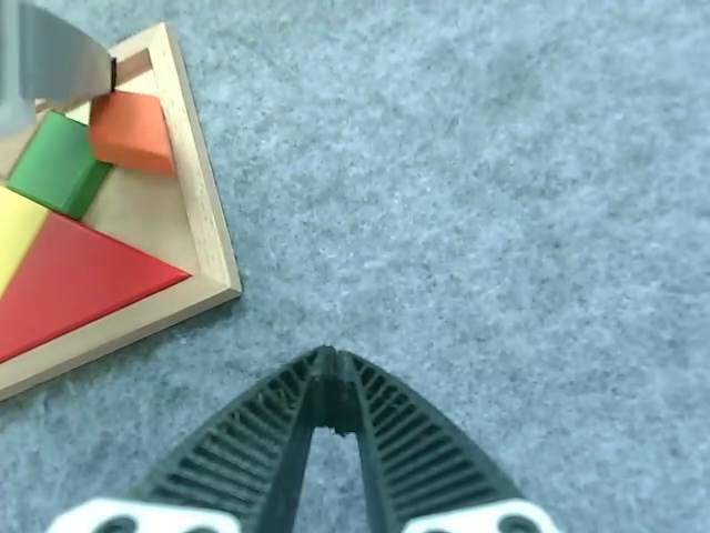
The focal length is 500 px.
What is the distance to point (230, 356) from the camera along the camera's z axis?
0.536 feet

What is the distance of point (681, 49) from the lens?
15.2 centimetres

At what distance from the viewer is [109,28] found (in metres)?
0.222

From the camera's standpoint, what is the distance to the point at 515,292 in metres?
0.146

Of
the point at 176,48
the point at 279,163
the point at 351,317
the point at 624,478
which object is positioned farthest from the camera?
the point at 176,48

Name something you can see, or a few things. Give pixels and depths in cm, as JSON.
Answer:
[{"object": "red triangle", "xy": [78, 294], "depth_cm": 17.3}, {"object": "tray", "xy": [205, 200], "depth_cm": 17.3}]

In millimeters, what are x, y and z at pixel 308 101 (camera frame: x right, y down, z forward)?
(-21, -60, 183)

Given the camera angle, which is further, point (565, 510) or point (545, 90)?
point (545, 90)

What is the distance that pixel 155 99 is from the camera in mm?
182

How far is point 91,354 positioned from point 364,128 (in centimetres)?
12.0

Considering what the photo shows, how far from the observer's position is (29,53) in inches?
5.17

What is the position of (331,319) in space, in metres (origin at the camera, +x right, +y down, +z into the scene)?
(-0.012, 0.017, 0.158)

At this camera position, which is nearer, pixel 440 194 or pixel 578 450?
pixel 578 450

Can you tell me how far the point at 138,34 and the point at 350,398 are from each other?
0.176 m

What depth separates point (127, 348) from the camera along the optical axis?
0.174 m

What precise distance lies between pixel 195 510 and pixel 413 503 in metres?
0.033

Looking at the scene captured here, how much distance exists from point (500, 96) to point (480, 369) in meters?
0.088

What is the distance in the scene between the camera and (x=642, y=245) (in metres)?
0.140
